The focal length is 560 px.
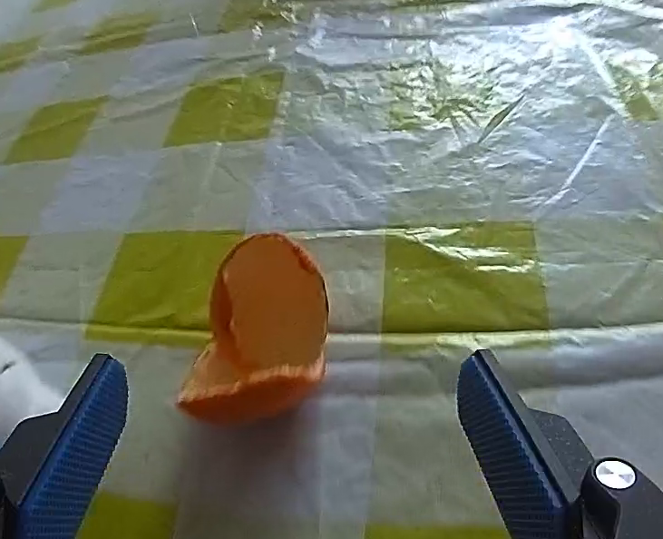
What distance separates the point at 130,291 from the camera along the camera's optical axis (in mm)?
212

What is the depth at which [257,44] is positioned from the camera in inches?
12.31

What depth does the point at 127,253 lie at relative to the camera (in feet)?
0.735

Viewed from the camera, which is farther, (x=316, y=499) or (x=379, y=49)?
(x=379, y=49)

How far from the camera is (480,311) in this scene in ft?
0.599

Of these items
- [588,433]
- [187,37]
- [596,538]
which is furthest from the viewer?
[187,37]

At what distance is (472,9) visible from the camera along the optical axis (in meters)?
0.301

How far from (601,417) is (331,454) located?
0.083 meters

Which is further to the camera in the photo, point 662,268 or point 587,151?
point 587,151

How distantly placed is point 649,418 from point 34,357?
22.2 cm

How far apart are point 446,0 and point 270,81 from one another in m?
0.126

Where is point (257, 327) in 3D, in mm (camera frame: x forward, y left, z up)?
(156, 21, -16)

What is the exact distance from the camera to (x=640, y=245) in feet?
0.609

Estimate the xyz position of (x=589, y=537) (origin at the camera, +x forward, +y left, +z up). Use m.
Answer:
(0.070, -0.039, -0.040)

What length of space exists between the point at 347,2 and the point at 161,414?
274 millimetres

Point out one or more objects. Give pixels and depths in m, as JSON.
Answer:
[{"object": "orange peel", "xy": [264, 347], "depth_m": 0.153}, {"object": "yellow-checked plastic cover", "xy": [377, 102], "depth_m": 0.258}]

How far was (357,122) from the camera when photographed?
0.251m

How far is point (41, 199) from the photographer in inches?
10.11
